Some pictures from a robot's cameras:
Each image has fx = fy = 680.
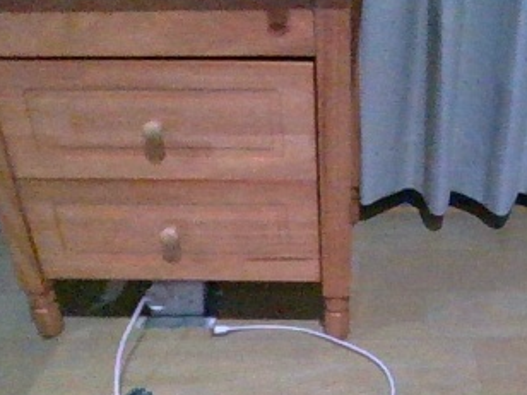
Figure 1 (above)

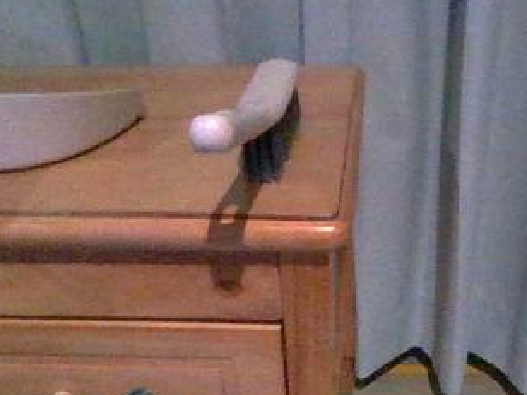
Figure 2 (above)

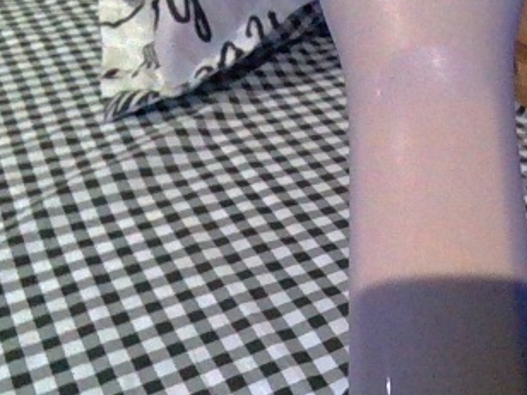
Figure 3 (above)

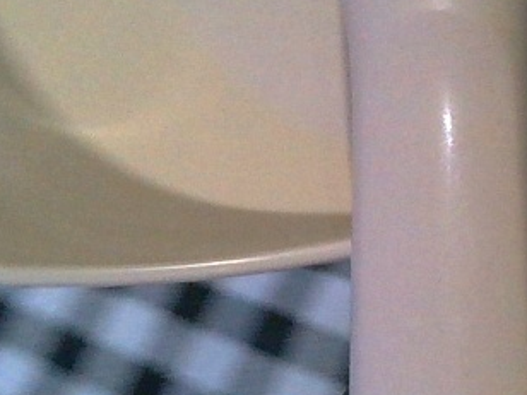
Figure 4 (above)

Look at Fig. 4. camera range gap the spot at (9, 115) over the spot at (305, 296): 3 centimeters.
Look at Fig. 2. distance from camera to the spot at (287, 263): 49 centimeters.
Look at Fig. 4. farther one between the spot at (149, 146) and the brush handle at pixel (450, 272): The spot at (149, 146).
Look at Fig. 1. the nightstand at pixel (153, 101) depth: 86 centimeters.
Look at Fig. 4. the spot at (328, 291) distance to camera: 15 centimeters.
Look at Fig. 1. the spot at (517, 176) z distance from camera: 117 centimeters.
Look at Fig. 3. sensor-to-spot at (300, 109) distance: 65 centimeters.
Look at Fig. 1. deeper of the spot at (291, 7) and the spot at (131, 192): The spot at (131, 192).
